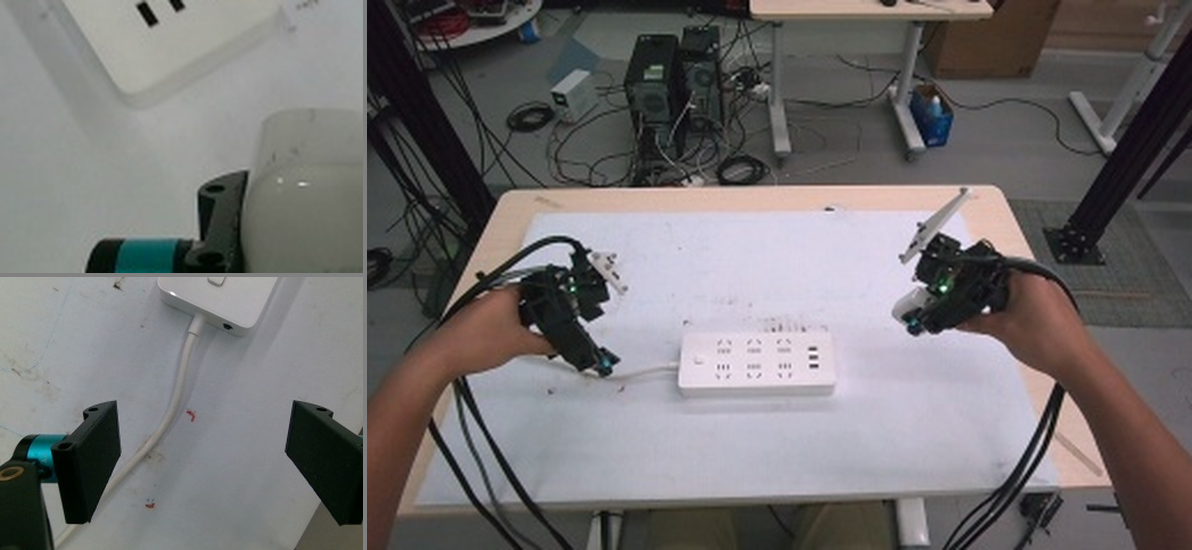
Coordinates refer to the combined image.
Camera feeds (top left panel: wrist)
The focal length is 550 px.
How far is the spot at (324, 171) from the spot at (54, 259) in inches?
8.5

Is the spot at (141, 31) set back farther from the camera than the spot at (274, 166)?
yes

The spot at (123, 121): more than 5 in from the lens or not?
yes

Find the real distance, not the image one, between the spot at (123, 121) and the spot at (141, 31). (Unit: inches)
1.8

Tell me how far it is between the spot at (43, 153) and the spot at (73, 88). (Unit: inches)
1.4

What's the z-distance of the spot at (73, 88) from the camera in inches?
11.1

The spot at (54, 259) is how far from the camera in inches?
10.6

